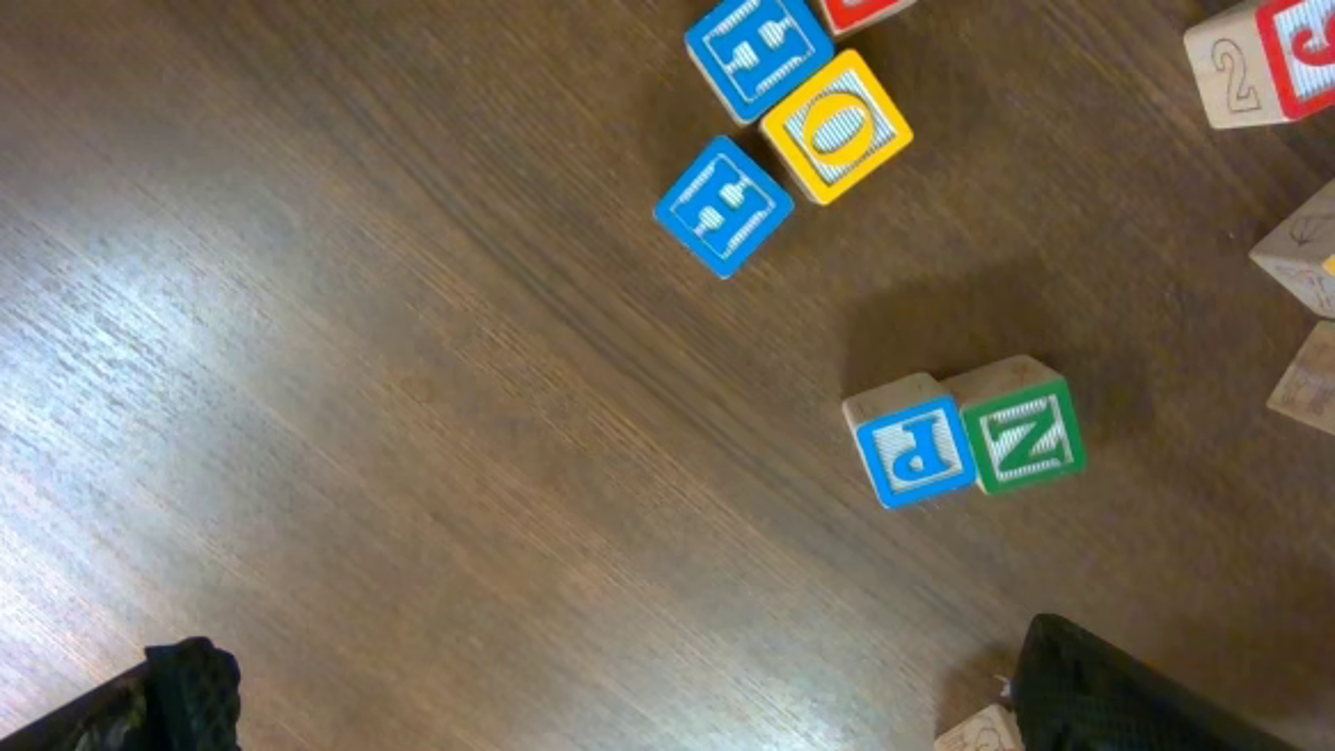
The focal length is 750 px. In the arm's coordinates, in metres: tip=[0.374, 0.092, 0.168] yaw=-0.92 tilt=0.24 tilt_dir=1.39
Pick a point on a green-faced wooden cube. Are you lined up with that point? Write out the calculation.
Green-faced wooden cube: pixel (1010, 397)
Where the gripper would land: (682, 371)
Gap right in the image ~ 0.099 m
Gap up in the image ~ 0.004 m
Image right, in the arm's axes = (cos(yaw), sin(yaw)) = (cos(-0.92), sin(-0.92)) = (0.606, -0.796)
Image up, in the arm's axes = (-sin(yaw), cos(yaw)) = (0.796, 0.606)
Move = gap right * image right + gap up * image up = 0.099 * (0.606, -0.796) + 0.004 * (0.796, 0.606) = (0.063, -0.076) m
Goal = tip + move = (0.374, 0.092) + (0.063, -0.076) = (0.437, 0.016) m
Length of the move = sqrt(0.063**2 + (-0.076)**2) = 0.099 m
Lined up (within 0.02 m)? 0.099 >= 0.02, so no
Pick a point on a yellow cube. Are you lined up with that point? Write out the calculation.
Yellow cube: pixel (839, 129)
Where the gripper would land: (682, 371)
Gap right in the image ~ 0.043 m
Gap up in the image ~ 0.078 m
Image right, in the arm's axes = (cos(yaw), sin(yaw)) = (cos(-0.92), sin(-0.92)) = (0.606, -0.796)
Image up, in the arm's axes = (-sin(yaw), cos(yaw)) = (0.796, 0.606)
Move = gap right * image right + gap up * image up = 0.043 * (0.606, -0.796) + 0.078 * (0.796, 0.606) = (0.088, 0.013) m
Goal = tip + move = (0.374, 0.092) + (0.088, 0.013) = (0.462, 0.105) m
Length of the move = sqrt(0.088**2 + 0.013**2) = 0.089 m
Lined up (within 0.02 m)? 0.089 >= 0.02, so no
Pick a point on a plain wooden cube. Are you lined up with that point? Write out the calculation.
Plain wooden cube: pixel (1292, 253)
Where the gripper would land: (682, 371)
Gap right in the image ~ 0.172 m
Gap up in the image ~ 0.046 m
Image right, in the arm's axes = (cos(yaw), sin(yaw)) = (cos(-0.92), sin(-0.92)) = (0.606, -0.796)
Image up, in the arm's axes = (-sin(yaw), cos(yaw)) = (0.796, 0.606)
Move = gap right * image right + gap up * image up = 0.172 * (0.606, -0.796) + 0.046 * (0.796, 0.606) = (0.141, -0.109) m
Goal = tip + move = (0.374, 0.092) + (0.141, -0.109) = (0.515, -0.017) m
Length of the move = sqrt(0.141**2 + (-0.109)**2) = 0.178 m
Lined up (within 0.02 m)? 0.178 >= 0.02, so no
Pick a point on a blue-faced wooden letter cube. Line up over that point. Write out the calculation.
Blue-faced wooden letter cube: pixel (722, 209)
Where the gripper would land: (682, 371)
Gap right in the image ~ 0.012 m
Gap up in the image ~ 0.056 m
Image right, in the arm's axes = (cos(yaw), sin(yaw)) = (cos(-0.92), sin(-0.92)) = (0.606, -0.796)
Image up, in the arm's axes = (-sin(yaw), cos(yaw)) = (0.796, 0.606)
Move = gap right * image right + gap up * image up = 0.012 * (0.606, -0.796) + 0.056 * (0.796, 0.606) = (0.052, 0.024) m
Goal = tip + move = (0.374, 0.092) + (0.052, 0.024) = (0.426, 0.116) m
Length of the move = sqrt(0.052**2 + 0.024**2) = 0.057 m
Lined up to begin with (within 0.02 m)? 0.057 >= 0.02, so no
